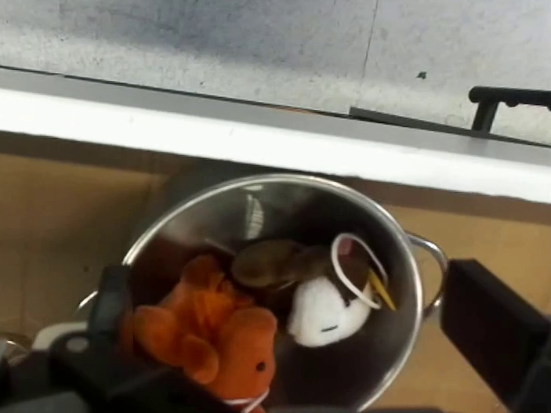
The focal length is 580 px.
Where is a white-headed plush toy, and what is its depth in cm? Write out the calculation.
Position in the image: (328, 313)
Opposite edges: (292, 299), (352, 335)
Size in the image = sqrt((352 - 292)^2 + (335 - 299)^2) = 70 px
Actual size: about 3.0 cm
Distance from the camera = focal length * actual size / size in the image = 580 * 3.0 / 70 = 24.9 cm
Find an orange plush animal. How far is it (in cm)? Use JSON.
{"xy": [204, 324], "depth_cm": 23.8}
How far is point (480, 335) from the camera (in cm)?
13.5
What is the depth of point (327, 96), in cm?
74.4
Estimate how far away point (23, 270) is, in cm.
26.1
